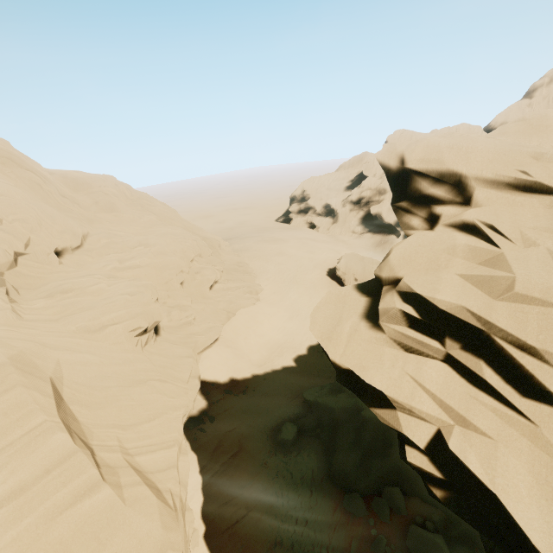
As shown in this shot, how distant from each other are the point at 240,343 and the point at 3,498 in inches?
971

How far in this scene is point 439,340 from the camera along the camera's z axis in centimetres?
474

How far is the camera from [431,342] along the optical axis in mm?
4789

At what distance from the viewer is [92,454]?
376 inches

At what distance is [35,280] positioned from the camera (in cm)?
1836

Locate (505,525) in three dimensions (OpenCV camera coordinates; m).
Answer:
(2.84, 3.08, 3.42)

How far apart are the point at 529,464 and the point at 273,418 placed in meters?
21.4

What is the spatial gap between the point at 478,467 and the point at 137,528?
9374 mm

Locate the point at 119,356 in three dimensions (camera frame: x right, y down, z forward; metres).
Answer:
(-9.26, 4.72, 16.33)

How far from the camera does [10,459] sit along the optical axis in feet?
26.5

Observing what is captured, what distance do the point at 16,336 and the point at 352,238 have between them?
237ft

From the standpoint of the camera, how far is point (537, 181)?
517 centimetres

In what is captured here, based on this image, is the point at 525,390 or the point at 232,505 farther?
the point at 232,505

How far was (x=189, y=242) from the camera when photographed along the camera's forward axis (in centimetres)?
3334

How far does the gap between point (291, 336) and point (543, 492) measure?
33110 mm

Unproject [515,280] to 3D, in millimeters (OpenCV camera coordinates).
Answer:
(3558, 58, 4117)

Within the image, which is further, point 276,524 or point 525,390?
point 276,524

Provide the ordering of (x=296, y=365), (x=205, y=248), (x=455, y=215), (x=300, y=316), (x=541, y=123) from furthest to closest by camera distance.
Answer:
(x=300, y=316) → (x=205, y=248) → (x=296, y=365) → (x=541, y=123) → (x=455, y=215)

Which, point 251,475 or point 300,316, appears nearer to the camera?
point 251,475

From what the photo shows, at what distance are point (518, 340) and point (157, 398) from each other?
16.8 m

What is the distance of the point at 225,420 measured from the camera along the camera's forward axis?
21.8 metres

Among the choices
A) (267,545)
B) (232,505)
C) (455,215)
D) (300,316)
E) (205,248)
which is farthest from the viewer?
(300,316)

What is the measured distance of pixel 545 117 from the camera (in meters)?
6.54
